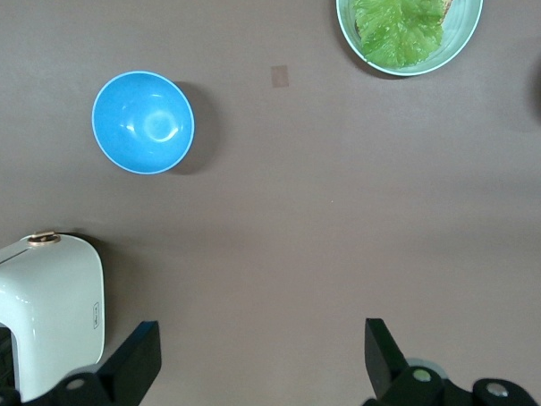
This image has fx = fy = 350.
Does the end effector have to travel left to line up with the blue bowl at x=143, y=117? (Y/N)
Y
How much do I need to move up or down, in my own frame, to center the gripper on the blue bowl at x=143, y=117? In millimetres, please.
Target offset 145 mm up.
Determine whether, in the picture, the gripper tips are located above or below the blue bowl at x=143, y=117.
The gripper tips appear below the blue bowl at x=143, y=117 in the picture.
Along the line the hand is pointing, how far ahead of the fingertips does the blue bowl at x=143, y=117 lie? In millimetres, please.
Estimated 352 mm.
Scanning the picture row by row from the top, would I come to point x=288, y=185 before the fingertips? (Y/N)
Y.
